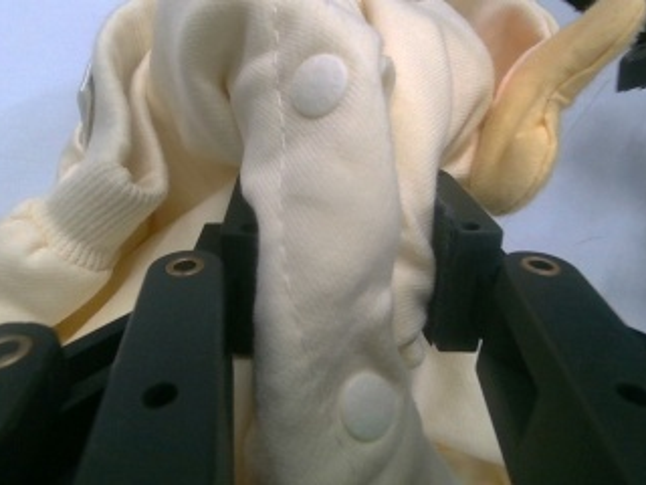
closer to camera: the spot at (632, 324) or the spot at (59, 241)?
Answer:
the spot at (59, 241)
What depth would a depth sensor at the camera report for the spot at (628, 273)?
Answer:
about 232 mm
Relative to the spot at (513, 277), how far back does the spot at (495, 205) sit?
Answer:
about 45 mm
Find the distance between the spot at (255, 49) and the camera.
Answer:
about 85 mm
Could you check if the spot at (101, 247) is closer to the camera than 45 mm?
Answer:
no
